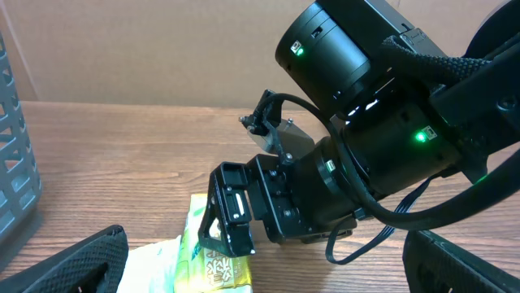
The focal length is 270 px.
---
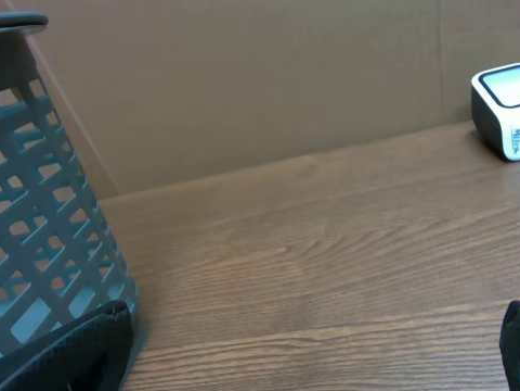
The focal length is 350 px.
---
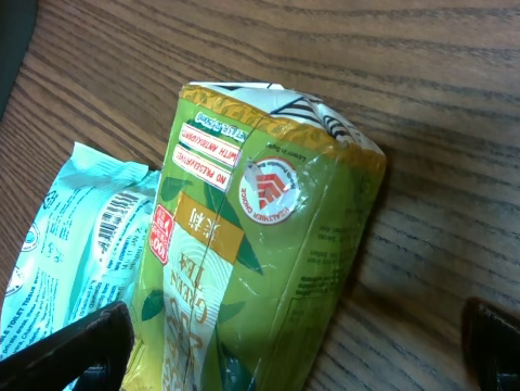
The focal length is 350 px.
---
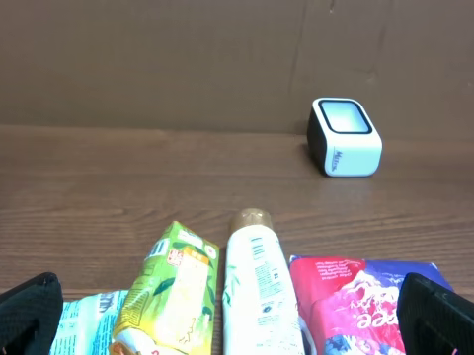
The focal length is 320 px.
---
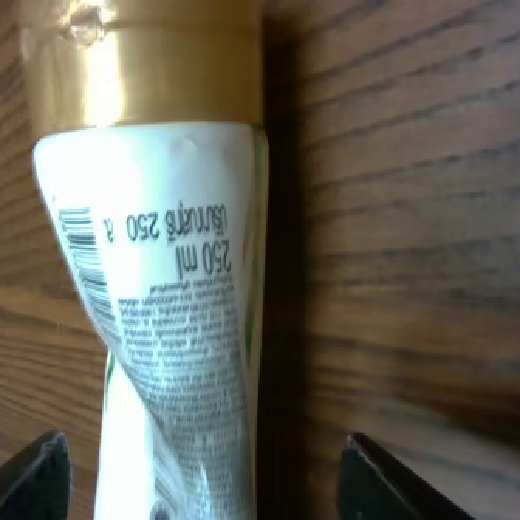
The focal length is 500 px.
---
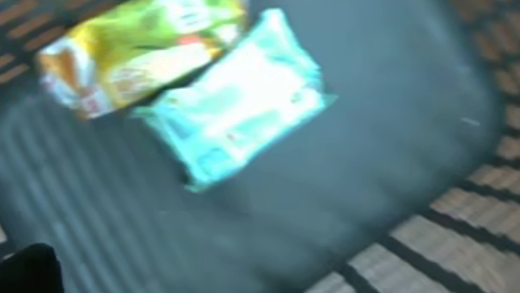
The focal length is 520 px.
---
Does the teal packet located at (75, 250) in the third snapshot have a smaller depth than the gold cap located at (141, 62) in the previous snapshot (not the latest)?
No
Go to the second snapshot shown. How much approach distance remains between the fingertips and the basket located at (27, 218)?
12.5 cm
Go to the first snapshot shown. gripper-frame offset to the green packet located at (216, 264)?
Left: 3.4 cm, down: 10.1 cm and forward: 7.4 cm
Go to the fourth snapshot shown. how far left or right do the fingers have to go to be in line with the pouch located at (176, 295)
Left: 3.5 cm
